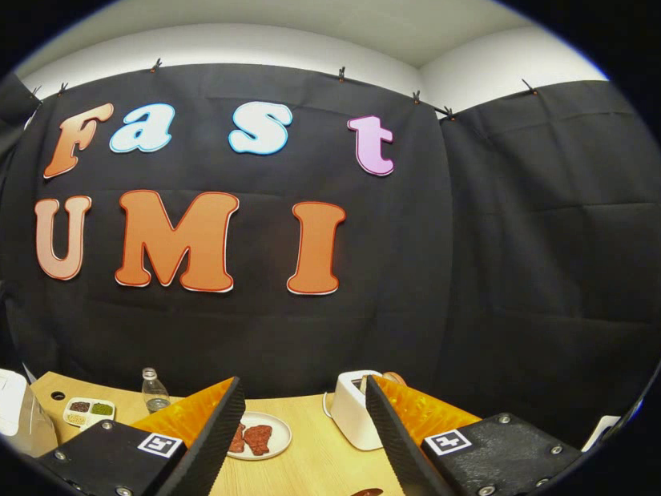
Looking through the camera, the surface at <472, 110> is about 93.8 centimeters away.
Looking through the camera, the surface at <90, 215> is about 52.4 centimeters away.
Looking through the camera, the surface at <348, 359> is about 79.8 centimeters away.
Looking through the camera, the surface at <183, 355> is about 61.7 centimeters away.
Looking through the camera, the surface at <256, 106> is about 71.4 centimeters away.
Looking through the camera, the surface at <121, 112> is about 54.4 centimeters away.
